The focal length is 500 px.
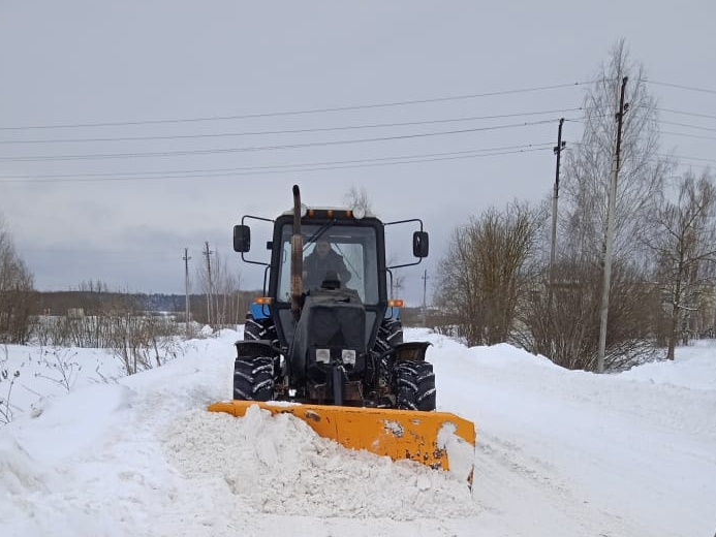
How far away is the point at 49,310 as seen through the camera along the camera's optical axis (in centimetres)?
2533

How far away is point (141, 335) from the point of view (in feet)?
34.0

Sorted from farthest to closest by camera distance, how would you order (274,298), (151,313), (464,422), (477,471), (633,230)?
(633,230), (151,313), (274,298), (477,471), (464,422)

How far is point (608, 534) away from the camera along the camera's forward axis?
3.04 meters

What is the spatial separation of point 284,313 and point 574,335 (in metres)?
11.6

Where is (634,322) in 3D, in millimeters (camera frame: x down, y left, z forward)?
(1597, -8134, 14896)

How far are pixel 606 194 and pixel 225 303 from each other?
31.6 meters

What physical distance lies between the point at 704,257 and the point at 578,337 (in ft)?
27.5

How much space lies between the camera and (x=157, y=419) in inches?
167

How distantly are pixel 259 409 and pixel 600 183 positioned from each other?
15948 mm

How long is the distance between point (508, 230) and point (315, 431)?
1823 centimetres

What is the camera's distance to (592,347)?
14.5 meters

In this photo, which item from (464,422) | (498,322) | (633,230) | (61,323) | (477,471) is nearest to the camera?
(464,422)

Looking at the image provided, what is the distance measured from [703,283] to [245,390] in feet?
70.3

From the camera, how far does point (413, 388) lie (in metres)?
4.58

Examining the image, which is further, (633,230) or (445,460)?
(633,230)

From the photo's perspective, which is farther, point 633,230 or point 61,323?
point 61,323

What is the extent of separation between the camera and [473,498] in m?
3.43

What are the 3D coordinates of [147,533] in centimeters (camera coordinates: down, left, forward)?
(127, 101, 238)

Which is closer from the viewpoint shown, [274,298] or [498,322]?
[274,298]

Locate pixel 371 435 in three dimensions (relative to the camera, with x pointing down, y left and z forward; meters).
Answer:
(1.13, -0.09, 3.39)

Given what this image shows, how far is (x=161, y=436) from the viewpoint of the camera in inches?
143

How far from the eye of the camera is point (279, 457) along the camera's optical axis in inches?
124
